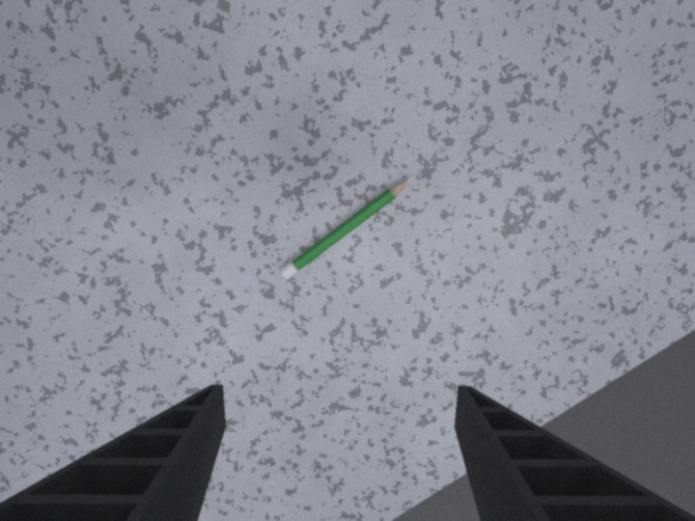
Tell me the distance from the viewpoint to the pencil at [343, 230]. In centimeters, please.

About 28.4 cm.

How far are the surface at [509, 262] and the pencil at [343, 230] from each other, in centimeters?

About 10.9 cm.

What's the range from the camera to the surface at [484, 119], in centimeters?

About 27.8 cm.

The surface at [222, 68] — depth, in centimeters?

About 26.3 cm.

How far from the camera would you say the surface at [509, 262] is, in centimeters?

About 30.2 cm.

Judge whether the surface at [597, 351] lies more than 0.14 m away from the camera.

Yep.

